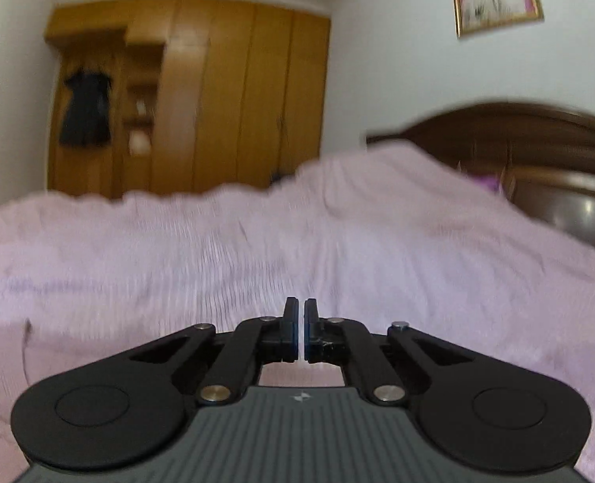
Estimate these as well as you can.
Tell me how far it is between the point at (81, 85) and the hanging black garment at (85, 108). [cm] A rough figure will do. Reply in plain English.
I'd say 36 centimetres.

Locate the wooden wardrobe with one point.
(225, 100)

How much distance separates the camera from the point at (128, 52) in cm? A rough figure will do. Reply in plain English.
Roughly 273 centimetres.

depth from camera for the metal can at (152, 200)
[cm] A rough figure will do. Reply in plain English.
I can't answer that: there isn't a metal can in the photo.

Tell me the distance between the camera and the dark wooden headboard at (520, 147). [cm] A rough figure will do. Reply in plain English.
Estimated at 103 centimetres.

